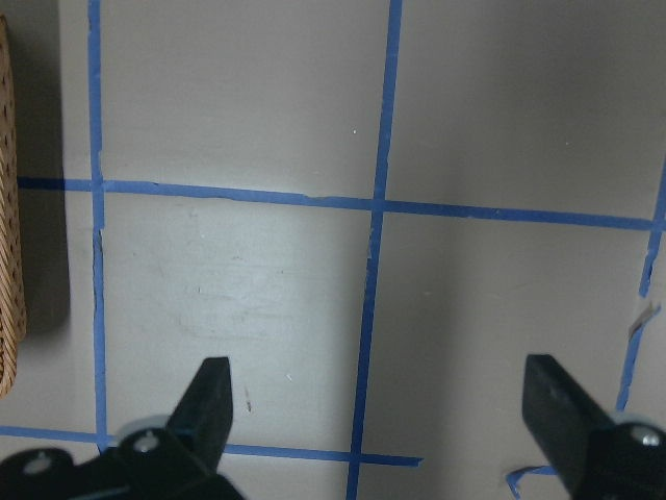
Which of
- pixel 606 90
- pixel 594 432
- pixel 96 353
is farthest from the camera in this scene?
pixel 96 353

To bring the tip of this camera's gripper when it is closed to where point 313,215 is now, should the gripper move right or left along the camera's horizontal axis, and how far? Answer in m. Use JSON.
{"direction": "left", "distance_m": 0.036}

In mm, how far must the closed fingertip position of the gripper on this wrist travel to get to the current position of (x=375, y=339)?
287

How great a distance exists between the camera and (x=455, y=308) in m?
0.435

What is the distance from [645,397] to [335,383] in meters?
0.285

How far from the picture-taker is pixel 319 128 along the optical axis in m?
0.408

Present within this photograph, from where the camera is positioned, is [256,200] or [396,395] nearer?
[256,200]

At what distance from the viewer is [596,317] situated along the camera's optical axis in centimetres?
43.2

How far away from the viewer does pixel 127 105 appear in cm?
40.6

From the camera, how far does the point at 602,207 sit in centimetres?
41.4

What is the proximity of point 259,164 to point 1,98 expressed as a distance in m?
0.203

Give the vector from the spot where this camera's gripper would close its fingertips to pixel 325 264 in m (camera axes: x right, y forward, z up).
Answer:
(-0.026, 0.270, 0.025)

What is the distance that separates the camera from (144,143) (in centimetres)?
41.2

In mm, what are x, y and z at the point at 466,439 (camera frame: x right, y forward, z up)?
(118, 458, -180)

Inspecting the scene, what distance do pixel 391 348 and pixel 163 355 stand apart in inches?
8.24

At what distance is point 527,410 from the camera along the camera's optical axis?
14.2 cm

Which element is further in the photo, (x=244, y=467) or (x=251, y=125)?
(x=244, y=467)

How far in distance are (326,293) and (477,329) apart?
0.139 metres

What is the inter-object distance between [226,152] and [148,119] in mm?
70

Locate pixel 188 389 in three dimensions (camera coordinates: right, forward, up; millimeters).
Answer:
(-39, 123, -36)

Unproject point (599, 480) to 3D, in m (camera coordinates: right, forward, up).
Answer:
(0.044, 0.082, -0.039)

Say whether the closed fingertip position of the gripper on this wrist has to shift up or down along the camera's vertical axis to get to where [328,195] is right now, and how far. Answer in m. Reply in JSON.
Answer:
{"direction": "up", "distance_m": 0.084}

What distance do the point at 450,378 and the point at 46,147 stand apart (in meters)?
0.408

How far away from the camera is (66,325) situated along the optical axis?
44.3cm

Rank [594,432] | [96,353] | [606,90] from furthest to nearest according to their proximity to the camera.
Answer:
[96,353], [606,90], [594,432]

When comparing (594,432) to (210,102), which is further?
(210,102)

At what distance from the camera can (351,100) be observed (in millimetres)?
403
